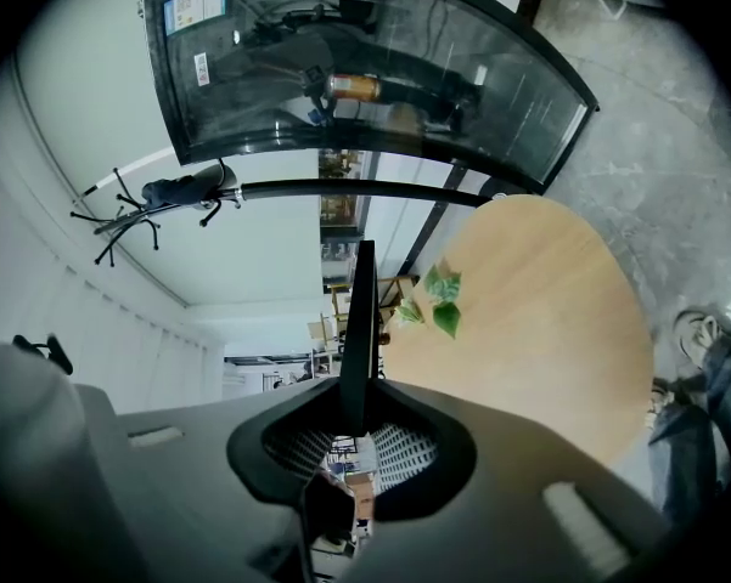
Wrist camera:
Compared with the point at [308, 326], is the point at [389, 185] farther from the camera? (yes/no)
no
how about the point at [248, 260], is it farther than 2 metres from the camera
(yes/no)
no
Camera distance of the point at [311, 283], in m?
Around 1.83 metres.
What's the z-distance of the point at [234, 345] from the camera, in m?
Approximately 2.66 metres.
What distance separates the point at [420, 350] from the camera, in m?
It's about 0.57 metres away.
What depth does the camera see the point at [383, 228] at, in m?
1.08 metres, roughly.
